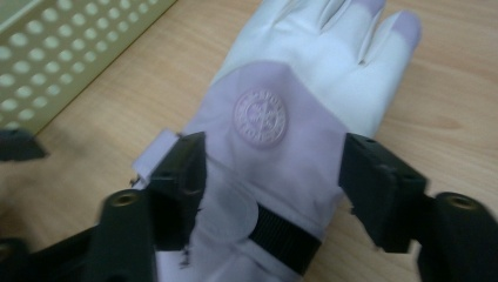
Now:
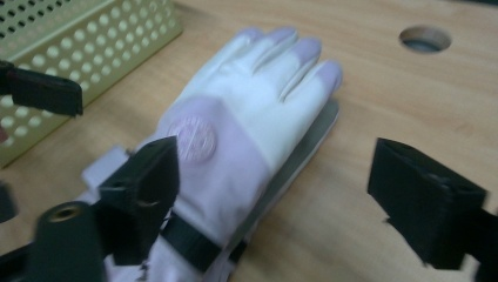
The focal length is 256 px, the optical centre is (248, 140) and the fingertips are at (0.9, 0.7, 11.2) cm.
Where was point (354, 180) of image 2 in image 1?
[421, 148]
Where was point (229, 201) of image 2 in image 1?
[315, 188]
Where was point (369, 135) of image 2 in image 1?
[432, 99]
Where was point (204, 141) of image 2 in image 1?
[276, 118]
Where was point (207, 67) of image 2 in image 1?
[254, 25]
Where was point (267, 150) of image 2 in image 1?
[352, 126]
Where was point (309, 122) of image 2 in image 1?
[396, 88]
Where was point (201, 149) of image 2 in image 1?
[274, 128]
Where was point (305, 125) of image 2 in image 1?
[393, 91]
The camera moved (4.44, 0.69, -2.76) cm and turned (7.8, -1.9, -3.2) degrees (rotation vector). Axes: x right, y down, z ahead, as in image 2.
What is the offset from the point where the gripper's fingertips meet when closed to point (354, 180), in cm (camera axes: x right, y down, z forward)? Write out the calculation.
In image 1: (421, 148)
Lens distortion: small
With the camera's turn undone = (421, 148) rotated by (-7.8, 1.9, 3.2) degrees = (435, 194)
Shift in x = 435 - 354 = 81 px
Pixels from centre = 435 - 248 = 187 px
Depth = (focal length * move right - pixels from centre * move ahead) / shift = (256 * 4.44 - 187 * (-2.76)) / 81 = (1136.64 - (-516.12)) / 81 = 1652.76 / 81 = 20.4 cm
Right of the camera = (x - centre x) * depth / focal length = (354 - 248) * 20.4 / 256 = 8.4 cm
Down from the camera = (y - centre y) * depth / focal length = (180 - 140) * 20.4 / 256 = 3.2 cm
Offset = (right, down, depth) - fingertips = (8.4, 3.2, 20.4) - (0.9, 0.7, 11.2) = (7.5, 2.5, 9.2) cm
Is that point where the fingertips would close? no
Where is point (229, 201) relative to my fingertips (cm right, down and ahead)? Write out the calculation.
In image 1: (315, 188)
Lens distortion: small
With the camera's turn undone = (315, 188) rotated by (-7.8, 1.9, 3.2) degrees = (323, 230)
Shift in x = 323 - 229 = 94 px
Pixels from centre = 323 - 248 = 75 px
Depth = (focal length * move right - pixels from centre * move ahead) / shift = (256 * 4.44 - 75 * (-2.76)) / 94 = (1136.64 - (-207)) / 94 = 1343.64 / 94 = 14.3 cm
Right of the camera = (x - centre x) * depth / focal length = (229 - 248) * 14.3 / 256 = -1.1 cm
Down from the camera = (y - centre y) * depth / focal length = (201 - 140) * 14.3 / 256 = 3.4 cm
Offset = (right, down, depth) - fingertips = (-1.1, 3.4, 14.3) - (0.9, 0.7, 11.2) = (-2.0, 2.7, 3.1) cm
Is that point where the fingertips would close? no
